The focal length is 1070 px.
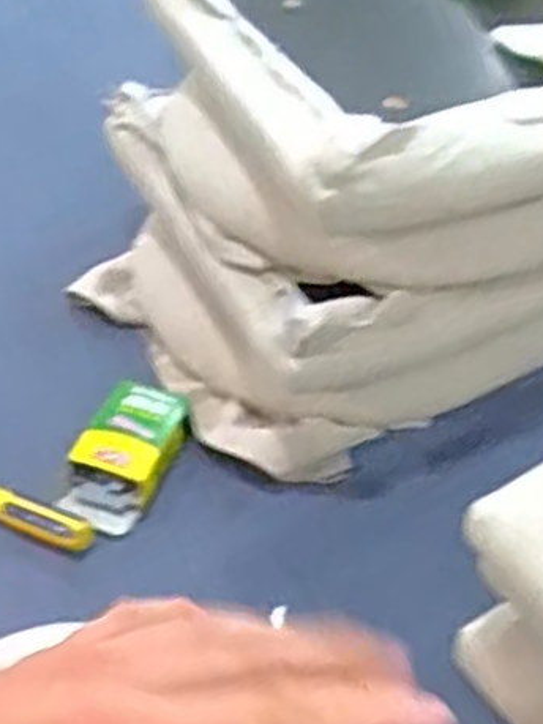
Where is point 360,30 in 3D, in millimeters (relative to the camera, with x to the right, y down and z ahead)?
(91, -339, 1114)

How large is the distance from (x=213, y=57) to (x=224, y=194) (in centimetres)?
13.5

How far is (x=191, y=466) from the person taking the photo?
99.6cm

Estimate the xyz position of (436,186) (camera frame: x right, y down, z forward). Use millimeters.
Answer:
(130, -138, 858)

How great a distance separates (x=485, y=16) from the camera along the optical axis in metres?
1.085

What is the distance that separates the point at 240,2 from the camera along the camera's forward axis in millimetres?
1119

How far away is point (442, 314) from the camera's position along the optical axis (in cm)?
96.0

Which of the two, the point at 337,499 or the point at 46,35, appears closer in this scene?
the point at 337,499

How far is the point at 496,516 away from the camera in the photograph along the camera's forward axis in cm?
73.4

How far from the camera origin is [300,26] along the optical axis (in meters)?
1.122

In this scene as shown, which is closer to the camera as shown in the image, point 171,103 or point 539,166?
point 539,166

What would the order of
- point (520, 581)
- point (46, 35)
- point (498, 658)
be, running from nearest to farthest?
point (520, 581), point (498, 658), point (46, 35)

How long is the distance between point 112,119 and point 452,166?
18.40 inches

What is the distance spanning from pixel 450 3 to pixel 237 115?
0.912 feet

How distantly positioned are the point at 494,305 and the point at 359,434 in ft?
0.564

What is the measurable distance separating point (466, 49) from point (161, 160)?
0.323 metres

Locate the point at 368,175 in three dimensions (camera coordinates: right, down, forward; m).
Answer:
(0.073, -0.141, 0.822)

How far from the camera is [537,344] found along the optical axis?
3.444 feet

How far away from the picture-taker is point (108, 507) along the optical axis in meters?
0.948

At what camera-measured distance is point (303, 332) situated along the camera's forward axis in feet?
2.884

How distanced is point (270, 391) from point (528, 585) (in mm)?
350

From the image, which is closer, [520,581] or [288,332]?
[520,581]

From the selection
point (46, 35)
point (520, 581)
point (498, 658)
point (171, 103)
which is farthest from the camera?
point (46, 35)
